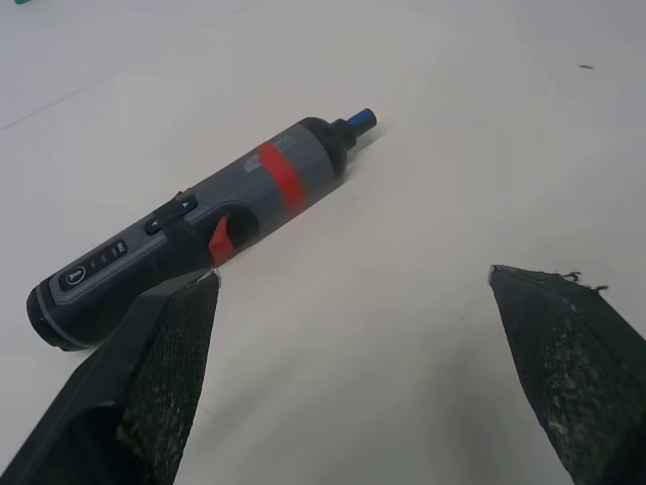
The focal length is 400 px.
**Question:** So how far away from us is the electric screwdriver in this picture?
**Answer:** 16.8 cm

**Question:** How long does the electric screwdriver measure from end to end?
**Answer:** 17.4 cm

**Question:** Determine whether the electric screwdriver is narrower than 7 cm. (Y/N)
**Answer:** Y

